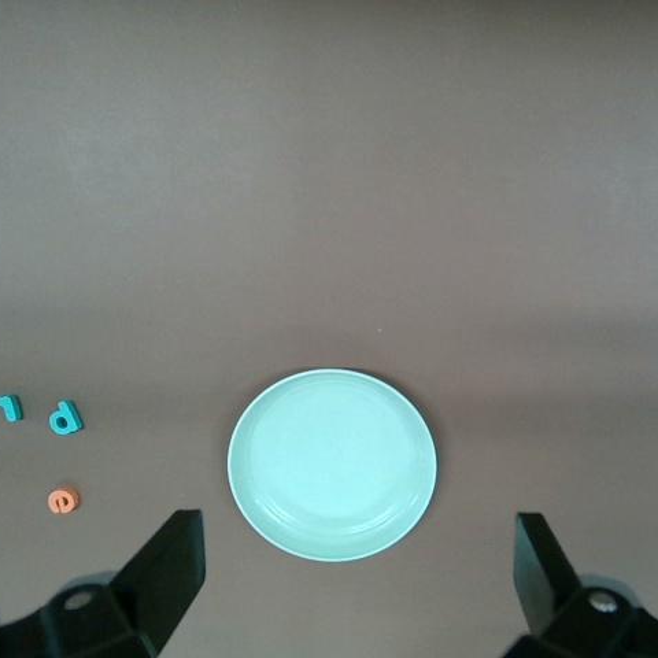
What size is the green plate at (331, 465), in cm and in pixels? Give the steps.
Actual size ≈ 19.9 cm
Edge pixels: (226, 465), (436, 465)
Size in the image = 436 - 226 = 210 px
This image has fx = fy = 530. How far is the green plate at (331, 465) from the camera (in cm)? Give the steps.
Distance from the camera = focal length · actual size / size in the image = 530 · 19.9 / 210 = 50.2 cm
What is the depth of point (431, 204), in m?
0.48
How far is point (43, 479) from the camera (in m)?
0.53
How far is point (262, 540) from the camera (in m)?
0.55
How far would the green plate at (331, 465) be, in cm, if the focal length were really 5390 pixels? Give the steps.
Distance from the camera = focal length · actual size / size in the image = 5390 · 19.9 / 210 = 510.8 cm
